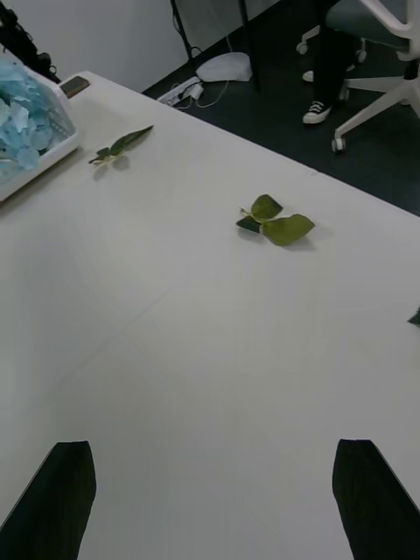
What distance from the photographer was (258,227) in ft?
1.440

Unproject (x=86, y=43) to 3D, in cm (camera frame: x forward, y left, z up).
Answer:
(207.0, 72.7, 144.9)

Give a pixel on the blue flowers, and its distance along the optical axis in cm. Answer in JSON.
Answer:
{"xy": [26, 118], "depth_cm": 63.1}

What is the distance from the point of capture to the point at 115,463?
333 millimetres

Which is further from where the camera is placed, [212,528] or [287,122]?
[287,122]

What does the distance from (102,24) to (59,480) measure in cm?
261.6

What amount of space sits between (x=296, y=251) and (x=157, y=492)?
29.0 centimetres

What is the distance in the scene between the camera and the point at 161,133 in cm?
65.8

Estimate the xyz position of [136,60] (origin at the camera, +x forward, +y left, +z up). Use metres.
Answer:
(2.291, 0.462, 1.483)

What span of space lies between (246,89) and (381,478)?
7.755 ft

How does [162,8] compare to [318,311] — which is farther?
[162,8]

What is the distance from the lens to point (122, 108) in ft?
2.518

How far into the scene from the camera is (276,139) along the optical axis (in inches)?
68.45

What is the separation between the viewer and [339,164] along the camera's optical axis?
150.3 cm

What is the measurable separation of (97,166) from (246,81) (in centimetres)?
186.4

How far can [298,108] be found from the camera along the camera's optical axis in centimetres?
182.3

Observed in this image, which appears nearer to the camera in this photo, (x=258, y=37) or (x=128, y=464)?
(x=128, y=464)

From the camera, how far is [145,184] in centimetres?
57.9
